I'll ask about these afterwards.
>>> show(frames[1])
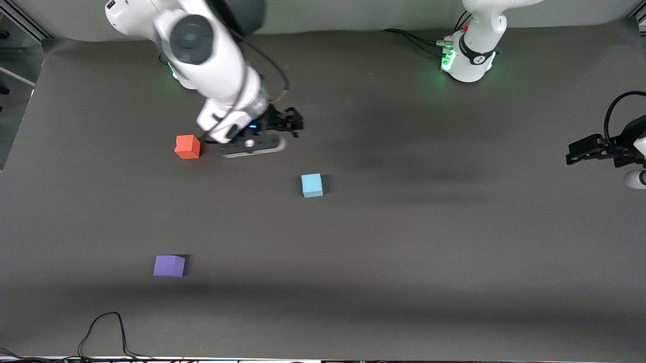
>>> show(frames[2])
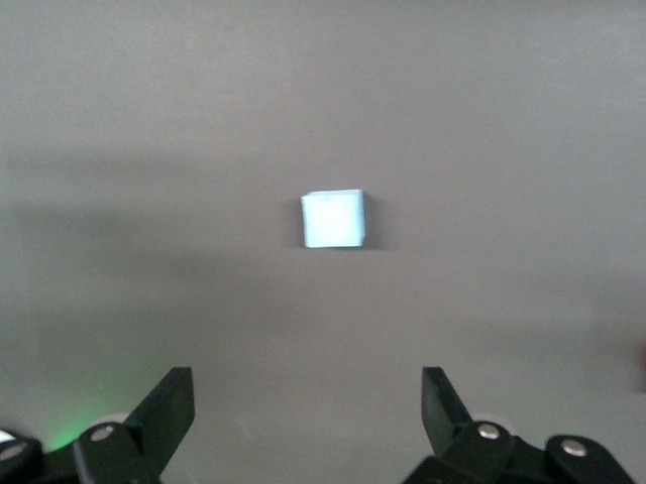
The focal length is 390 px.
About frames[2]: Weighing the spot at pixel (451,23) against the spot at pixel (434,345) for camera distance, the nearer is the spot at pixel (451,23).
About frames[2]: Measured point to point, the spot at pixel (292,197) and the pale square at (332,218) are 6.6 cm apart.
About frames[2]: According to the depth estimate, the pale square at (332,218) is 46.5 cm from the camera.
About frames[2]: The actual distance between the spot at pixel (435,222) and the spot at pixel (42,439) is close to 73.5 cm.
